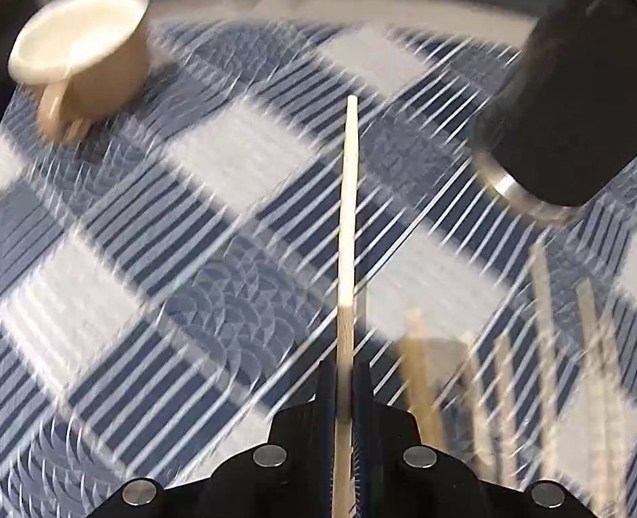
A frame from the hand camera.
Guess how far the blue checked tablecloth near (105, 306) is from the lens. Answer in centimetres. 20.6 centimetres.
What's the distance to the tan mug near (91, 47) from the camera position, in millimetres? 202 millimetres.
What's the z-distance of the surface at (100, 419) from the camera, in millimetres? 181 millimetres.
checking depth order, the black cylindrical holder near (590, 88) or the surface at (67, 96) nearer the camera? The black cylindrical holder near (590, 88).
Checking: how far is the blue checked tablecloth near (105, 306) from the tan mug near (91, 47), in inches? 6.1 inches.
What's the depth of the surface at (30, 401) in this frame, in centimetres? 17.6 centimetres.
